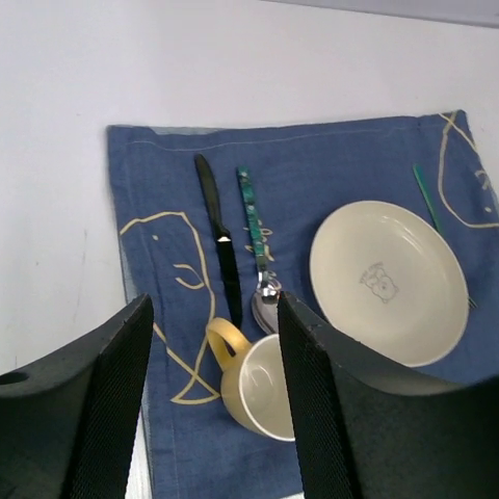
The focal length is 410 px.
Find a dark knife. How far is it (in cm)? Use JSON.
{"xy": [220, 234], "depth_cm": 45.0}
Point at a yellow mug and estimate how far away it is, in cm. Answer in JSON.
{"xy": [255, 397], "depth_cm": 39.6}
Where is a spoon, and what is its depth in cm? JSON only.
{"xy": [267, 293], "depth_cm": 43.7}
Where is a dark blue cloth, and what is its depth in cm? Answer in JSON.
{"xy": [311, 168], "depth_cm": 51.2}
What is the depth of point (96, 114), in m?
0.474
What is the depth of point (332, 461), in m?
0.080
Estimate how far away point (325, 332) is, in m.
0.104
